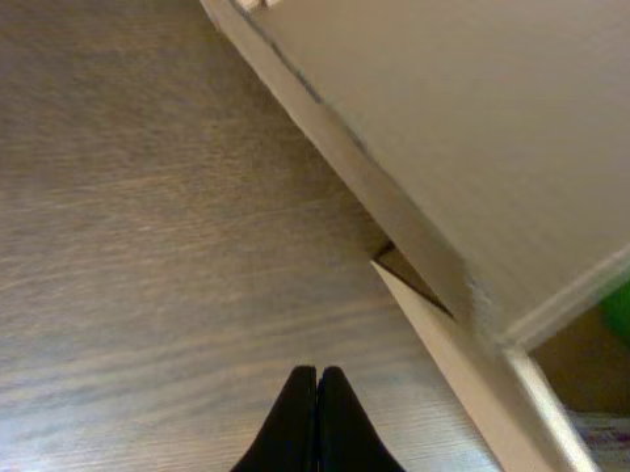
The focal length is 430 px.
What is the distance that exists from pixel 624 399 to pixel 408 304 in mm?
110

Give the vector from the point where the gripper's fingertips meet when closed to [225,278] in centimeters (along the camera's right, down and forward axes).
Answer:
(-3.6, -1.7, 7.1)

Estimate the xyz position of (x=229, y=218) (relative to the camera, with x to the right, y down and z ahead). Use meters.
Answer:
(-0.033, -0.007, 0.163)

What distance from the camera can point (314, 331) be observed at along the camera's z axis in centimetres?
17.2

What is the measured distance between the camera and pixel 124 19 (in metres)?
0.152

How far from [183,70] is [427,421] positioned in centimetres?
17.2

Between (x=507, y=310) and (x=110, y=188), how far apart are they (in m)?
0.142

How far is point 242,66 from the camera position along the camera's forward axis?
0.516 feet

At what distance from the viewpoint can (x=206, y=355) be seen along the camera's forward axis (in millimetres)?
169

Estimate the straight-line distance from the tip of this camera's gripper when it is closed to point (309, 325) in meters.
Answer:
0.076

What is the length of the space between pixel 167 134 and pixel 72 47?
43 mm

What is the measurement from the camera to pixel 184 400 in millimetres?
170

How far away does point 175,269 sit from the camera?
0.538ft

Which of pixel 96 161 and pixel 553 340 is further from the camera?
pixel 553 340

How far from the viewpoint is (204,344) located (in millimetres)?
168

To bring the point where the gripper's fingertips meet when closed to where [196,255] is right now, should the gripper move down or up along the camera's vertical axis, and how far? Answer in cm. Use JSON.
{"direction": "up", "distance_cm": 2.7}

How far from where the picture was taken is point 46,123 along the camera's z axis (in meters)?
0.154

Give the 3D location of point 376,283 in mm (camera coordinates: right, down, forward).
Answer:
(25, 19, 172)

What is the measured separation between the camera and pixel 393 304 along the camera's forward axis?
0.569ft

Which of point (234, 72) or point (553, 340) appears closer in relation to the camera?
point (234, 72)

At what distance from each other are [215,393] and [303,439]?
0.396ft

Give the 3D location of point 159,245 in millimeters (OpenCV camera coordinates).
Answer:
(-59, 4, 162)

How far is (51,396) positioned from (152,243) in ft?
0.236

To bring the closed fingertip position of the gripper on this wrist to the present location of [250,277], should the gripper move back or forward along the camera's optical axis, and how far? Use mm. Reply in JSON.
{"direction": "forward", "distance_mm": 72}
